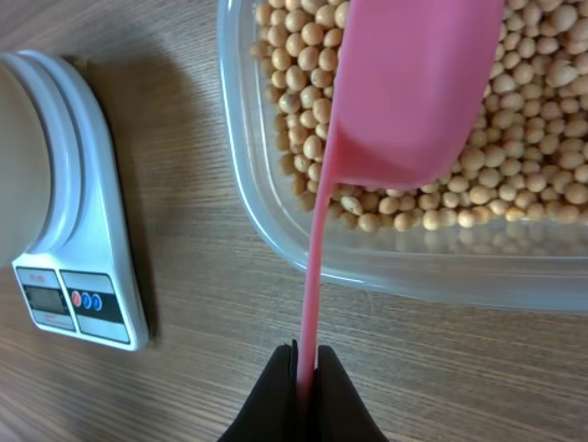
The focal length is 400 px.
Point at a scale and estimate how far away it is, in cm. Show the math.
Location: (73, 269)
Opposite edges: (33, 52), (88, 340)
Span in pixels = √((88 − 33)² + (340 − 52)²) = 293 px
Actual span ≈ 21.4 cm
Distance = focal length × actual span ÷ span in pixels = 400 × 21.4 ÷ 293 = 29.2 cm
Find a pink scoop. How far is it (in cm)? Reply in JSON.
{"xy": [422, 36], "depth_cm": 9.9}
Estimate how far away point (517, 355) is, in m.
0.166
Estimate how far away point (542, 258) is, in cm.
10.1
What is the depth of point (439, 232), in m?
0.122
